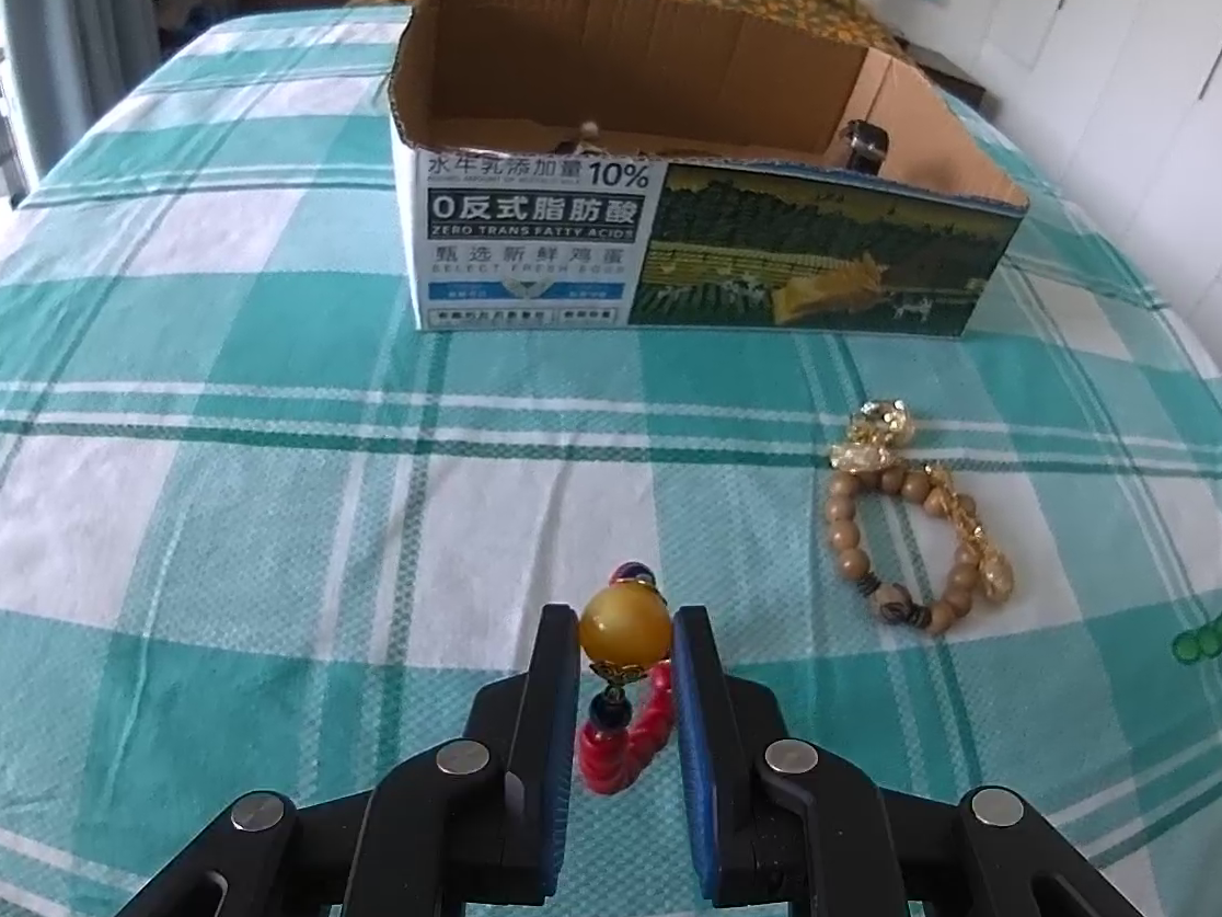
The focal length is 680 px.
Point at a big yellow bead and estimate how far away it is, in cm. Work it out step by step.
Pixel: (627, 631)
Edge pixels: (625, 581), (625, 667)
Size in the image = 667 - 581 = 86 px
Physical size ~ 1.6 cm
Distance from the camera = focal length * physical size / size in the image = 680 * 1.6 / 86 = 12.7 cm
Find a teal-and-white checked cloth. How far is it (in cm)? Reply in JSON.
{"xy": [189, 532], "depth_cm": 18.5}
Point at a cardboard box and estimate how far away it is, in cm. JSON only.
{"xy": [603, 157], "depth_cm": 21.2}
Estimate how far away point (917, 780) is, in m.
0.175
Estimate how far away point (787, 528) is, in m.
0.228
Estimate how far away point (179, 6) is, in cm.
134.9
